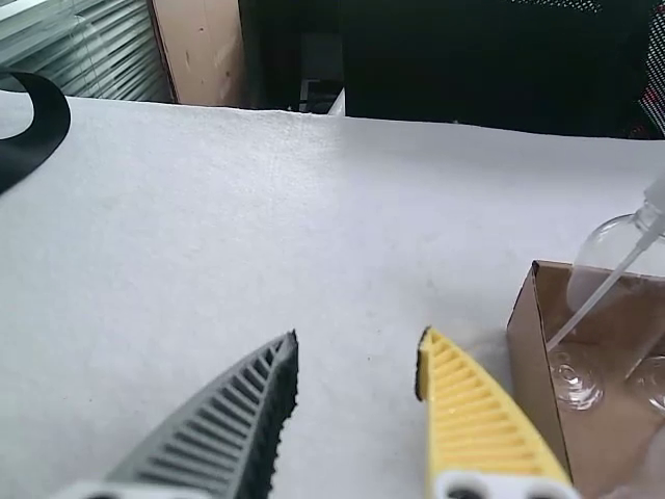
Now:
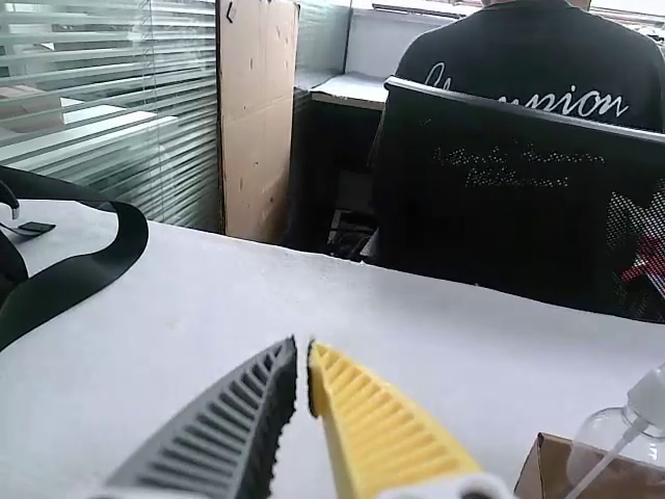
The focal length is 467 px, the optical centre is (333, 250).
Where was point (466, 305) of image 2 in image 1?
[444, 145]
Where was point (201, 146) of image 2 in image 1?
[130, 15]
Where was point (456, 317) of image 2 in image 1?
[435, 160]
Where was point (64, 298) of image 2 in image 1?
out of view
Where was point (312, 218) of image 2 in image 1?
[277, 92]
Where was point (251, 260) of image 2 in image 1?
[197, 127]
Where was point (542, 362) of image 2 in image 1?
[531, 193]
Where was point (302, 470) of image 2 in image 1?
[274, 336]
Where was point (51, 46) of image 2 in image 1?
out of view
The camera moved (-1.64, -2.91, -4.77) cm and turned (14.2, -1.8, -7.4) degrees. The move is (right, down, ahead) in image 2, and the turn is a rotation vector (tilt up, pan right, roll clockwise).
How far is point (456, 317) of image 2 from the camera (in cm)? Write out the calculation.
Same point in image 1: (435, 160)
Lens distortion: small
Without the rotation = (435, 160) rotated by (-14.2, 1.8, 7.4) degrees = (452, 291)
Shift in y = 291 − 317 = -26 px
Pixels from centre = 291 − 250 = 41 px
Depth = (focal length × move down − pixels from centre × move ahead) / shift = (467 × (-2.91) − 41 × (-4.77)) / (-26) = (-1358.97 − (-195.57)) / (-26) = -1163.4 / (-26) = 44.7 cm
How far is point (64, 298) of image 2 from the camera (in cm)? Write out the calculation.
Same point in image 1: out of view, so can't triangulate
Depth ≈ 40.6 cm
